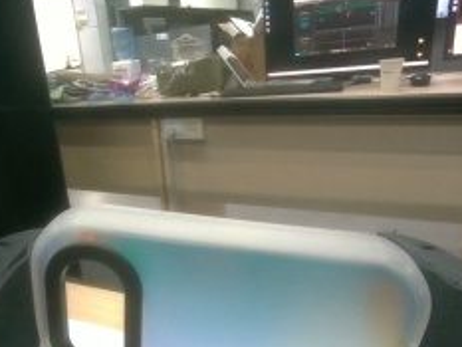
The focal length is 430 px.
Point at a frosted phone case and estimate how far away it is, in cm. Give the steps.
Position in the image: (278, 310)
Edges: (40, 334), (421, 334)
Size in the image = 421 - 40 = 381 px
Real size ≈ 7.2 cm
Distance from the camera = focal length * real size / size in the image = 430 * 7.2 / 381 = 8.1 cm
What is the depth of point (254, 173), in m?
1.671
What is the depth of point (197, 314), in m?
0.080
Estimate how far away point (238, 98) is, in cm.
148.5
